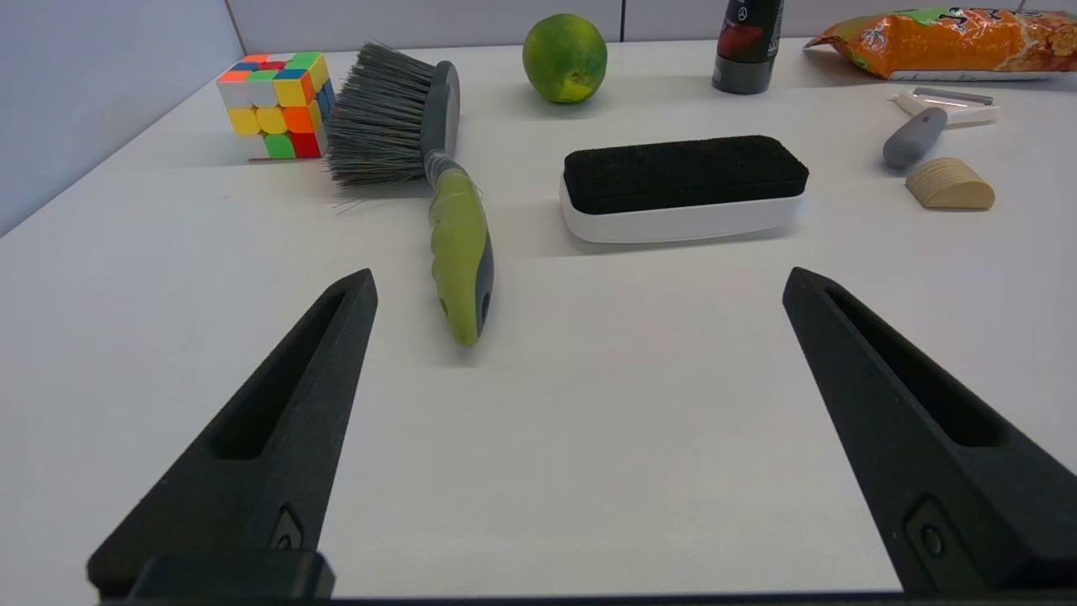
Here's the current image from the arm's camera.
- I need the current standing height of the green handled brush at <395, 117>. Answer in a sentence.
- The green handled brush at <395, 117> stands 54 mm high.
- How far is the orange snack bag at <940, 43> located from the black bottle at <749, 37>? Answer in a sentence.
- The real-world distance between the orange snack bag at <940, 43> and the black bottle at <749, 37> is approximately 166 mm.
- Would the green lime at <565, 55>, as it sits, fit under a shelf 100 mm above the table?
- yep
